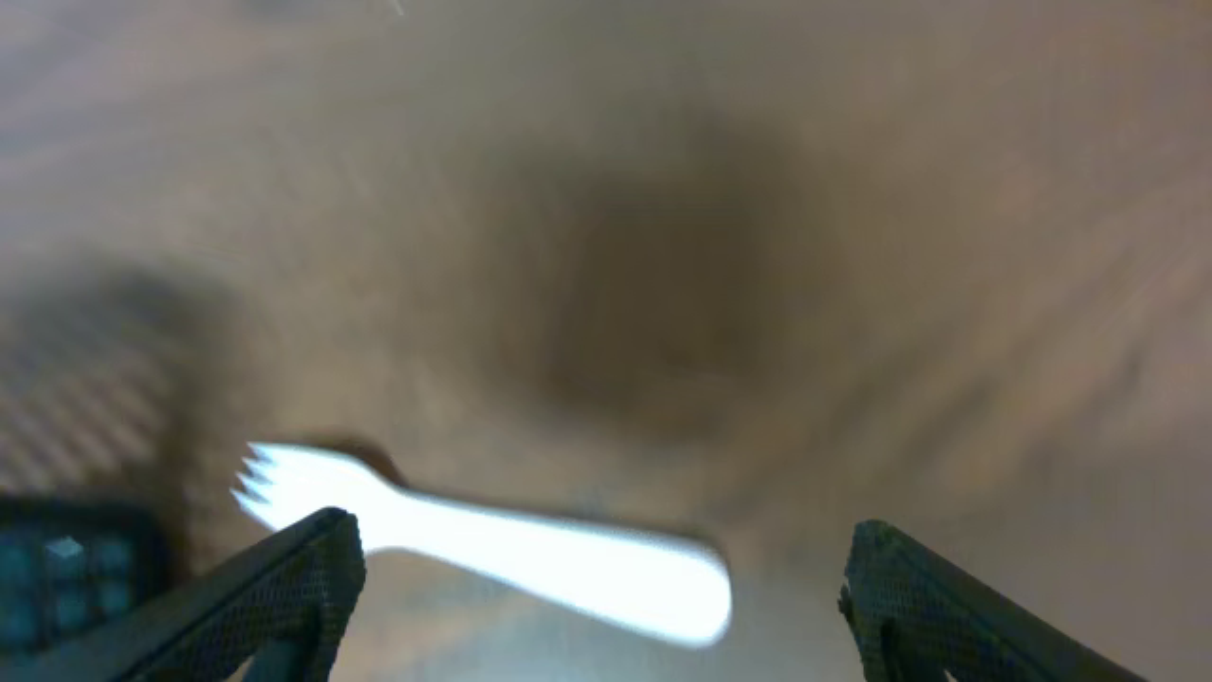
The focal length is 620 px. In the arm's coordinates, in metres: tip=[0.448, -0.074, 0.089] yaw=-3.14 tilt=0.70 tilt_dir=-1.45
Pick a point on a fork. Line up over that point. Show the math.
Fork: pixel (641, 578)
Going straight down, the gripper lands at: (632, 536)
Offset right in the picture ≈ 0.002 m
Offset up in the picture ≈ -0.013 m
Picture right, in the arm's axes = (cos(yaw), sin(yaw)) = (cos(-3.14), sin(-3.14)) = (-1.000, -0.002)
Picture up, in the arm's axes = (-sin(yaw), cos(yaw)) = (0.002, -1.000)
Move = offset right × picture right + offset up × picture up = 0.002 × (-1.000, -0.002) + (-0.013) × (0.002, -1.000) = (-0.002, 0.013) m
New position = tip + move = (0.448, -0.074) + (-0.002, 0.013) = (0.446, -0.061) m
Distance to move = √((-0.002)² + 0.013²) = 0.013 m
Lined up before the move (within 0.02 m)? 0.013 < 0.02, so yes
